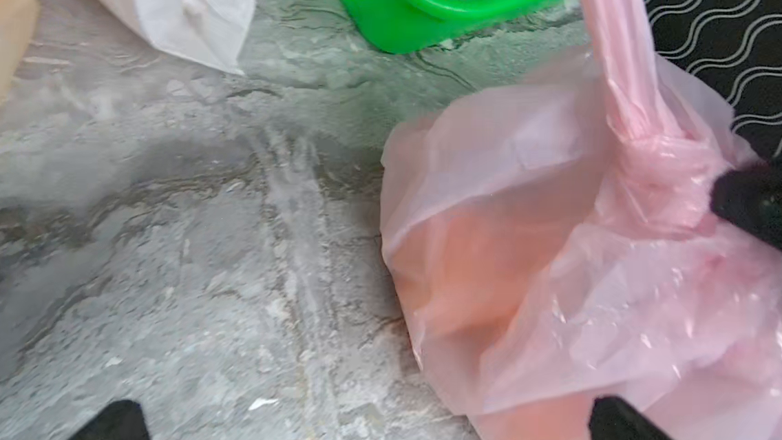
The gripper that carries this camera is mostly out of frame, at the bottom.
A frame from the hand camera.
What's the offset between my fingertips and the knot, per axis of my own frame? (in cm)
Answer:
10.9 right, 0.7 up, 9.3 forward
